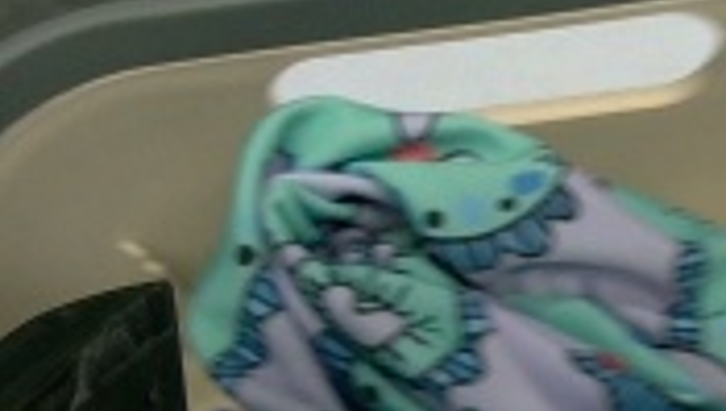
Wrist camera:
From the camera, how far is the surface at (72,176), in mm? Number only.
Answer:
176
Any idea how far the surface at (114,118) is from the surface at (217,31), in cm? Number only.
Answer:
2.5
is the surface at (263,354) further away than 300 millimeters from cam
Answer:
nope
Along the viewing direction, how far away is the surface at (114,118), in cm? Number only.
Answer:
17.8
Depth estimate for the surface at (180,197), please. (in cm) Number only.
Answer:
19.3
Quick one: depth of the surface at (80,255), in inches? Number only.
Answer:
7.2
